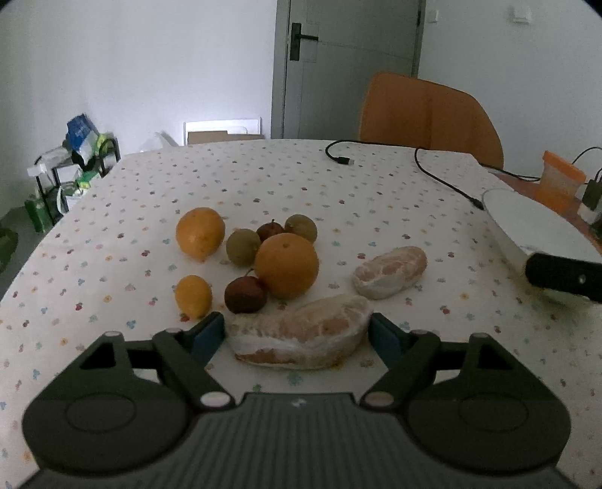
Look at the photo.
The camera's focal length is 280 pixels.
Of the two, the white plate and the green fruit at column 243, row 243, the farther is the white plate.
From the image, the width of the small orange fruit at column 287, row 263 is estimated at 4 cm.
The photo places the small orange fruit at column 287, row 263 at a depth of 17 cm.
